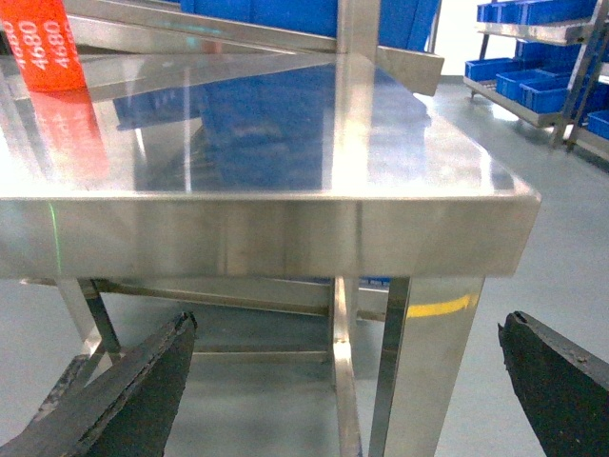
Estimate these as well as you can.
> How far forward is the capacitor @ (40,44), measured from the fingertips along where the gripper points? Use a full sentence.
The remaining forward travel before the fingers are even with the capacitor @ (40,44) is 28.8 cm.
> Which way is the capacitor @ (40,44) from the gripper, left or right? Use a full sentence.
The capacitor @ (40,44) lies to the gripper's left.
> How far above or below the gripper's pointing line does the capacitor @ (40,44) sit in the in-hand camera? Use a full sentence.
Looking through the wrist camera, the vertical separation between the gripper's forward line and the capacitor @ (40,44) is 4.9 cm up.
